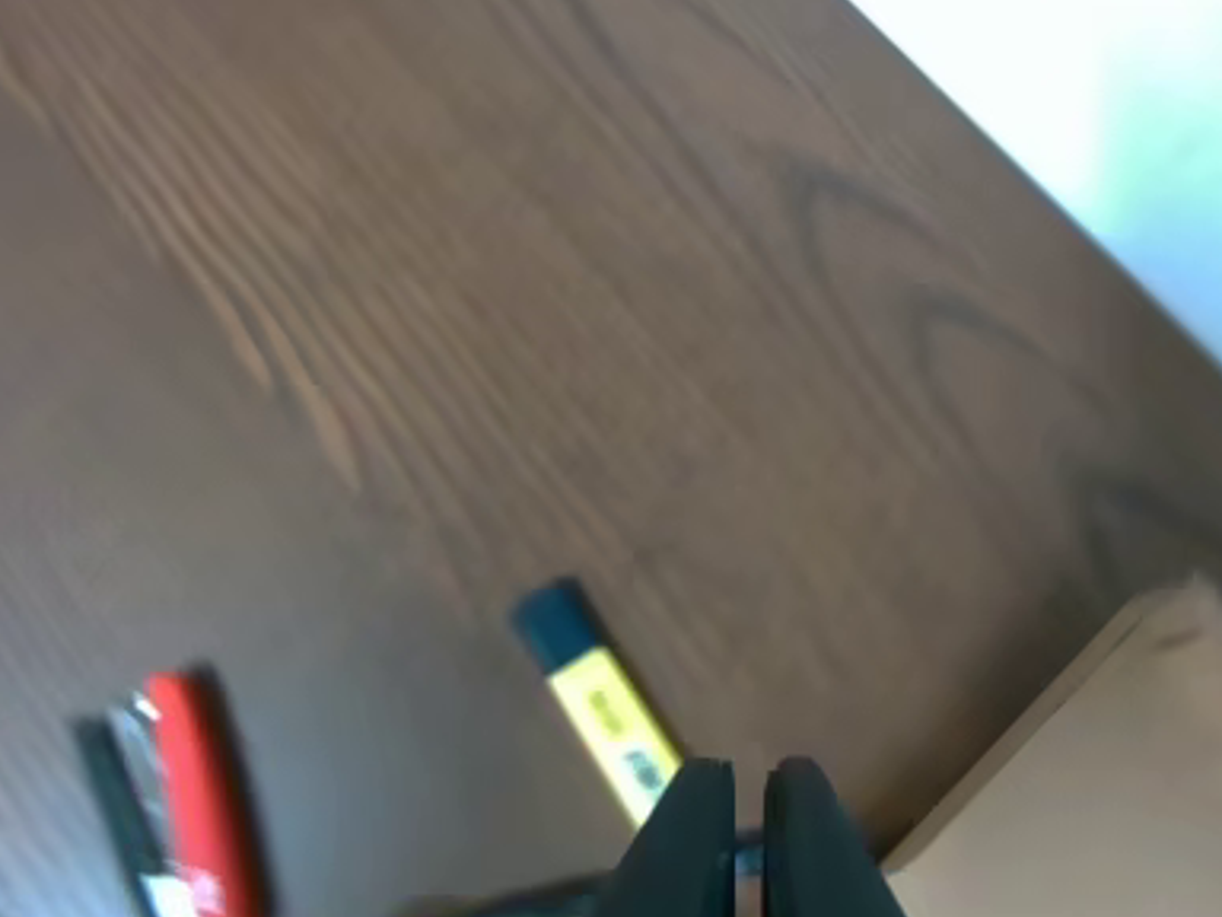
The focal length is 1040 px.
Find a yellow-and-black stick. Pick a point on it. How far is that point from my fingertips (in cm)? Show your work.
Where the fingertips would meet: pixel (733, 815), depth: about 9.5 cm
Yellow-and-black stick: pixel (599, 695), depth: about 40.3 cm
Forward = object depth - fingertip depth = 40.3 - 9.5 = 30.8 cm
Right of the fingertips: about -5.5 cm
Down from the fingertips: about 6.2 cm
Straight-line distance = sqrt(forward^2 + right^2 + down^2) = sqrt(30.8^2 + (-5.5)^2 + 6.2^2) = 31.9 cm
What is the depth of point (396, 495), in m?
0.43
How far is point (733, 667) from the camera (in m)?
0.43
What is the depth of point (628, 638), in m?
0.43
